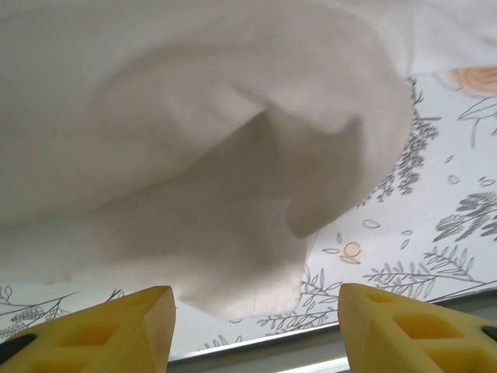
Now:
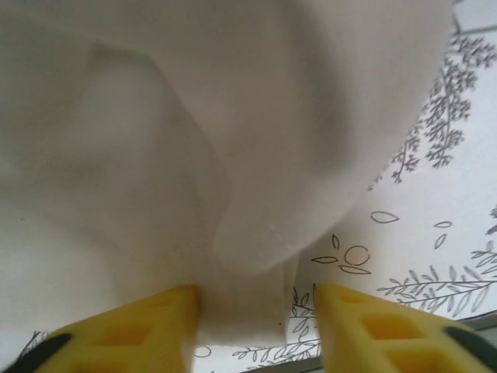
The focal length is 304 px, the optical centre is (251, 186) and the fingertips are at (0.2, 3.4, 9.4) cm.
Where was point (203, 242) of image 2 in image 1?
[257, 221]
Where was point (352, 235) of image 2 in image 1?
[350, 235]
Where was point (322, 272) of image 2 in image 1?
[328, 260]
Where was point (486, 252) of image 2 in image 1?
[433, 254]
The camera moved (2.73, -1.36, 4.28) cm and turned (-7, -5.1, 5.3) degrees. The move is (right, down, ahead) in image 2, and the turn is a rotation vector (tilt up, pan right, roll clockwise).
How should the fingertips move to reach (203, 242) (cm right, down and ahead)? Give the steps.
In image 1: (257, 221)
Lens distortion: small
With the camera's turn undone = (257, 221) rotated by (7, 5.1, -5.3) degrees = (286, 182)
Shift in x = 286 − 203 = 83 px
Pixels from centre = 286 − 251 = 35 px
Depth = (focal length × move right − pixels from centre × move ahead) / shift = (304 × 2.73 − 35 × 4.28) / 83 = (829.92 − 149.8) / 83 = 680.12 / 83 = 8.2 cm
Right of the camera = (x − centre x) × depth / focal length = (203 − 251) × 8.2 / 304 = -1.3 cm
Down from the camera = (y − centre y) × depth / focal length = (242 − 186) × 8.2 / 304 = 1.5 cm
Offset = (right, down, depth) − fingertips = (-1.3, 1.5, 8.2) − (0.2, 3.4, 9.4) = (-1.5, -1.9, -1.2) cm
Would the fingertips close on that exact spot? no
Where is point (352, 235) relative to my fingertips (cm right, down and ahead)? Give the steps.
In image 1: (350, 235)
Lens distortion: small
With the camera's turn undone = (350, 235) rotated by (7, 5.1, -5.3) degrees = (382, 188)
Shift in y = 188 − 235 = -47 px
Pixels from centre = 188 − 186 = 2 px
Depth = (focal length × move down − pixels from centre × move ahead) / shift = (304 × (-1.36) − 2 × 4.28) / (-47) = (-413.44 − 8.56) / (-47) = -422 / (-47) = 9.0 cm
Right of the camera = (x − centre x) × depth / focal length = (352 − 251) × 9.0 / 304 = 3.0 cm
Down from the camera = (y − centre y) × depth / focal length = (235 − 186) × 9.0 / 304 = 1.5 cm
Offset = (right, down, depth) − fingertips = (3.0, 1.5, 9.0) − (0.2, 3.4, 9.4) = (2.8, -1.9, -0.4) cm
Would the fingertips close on that exact spot? no
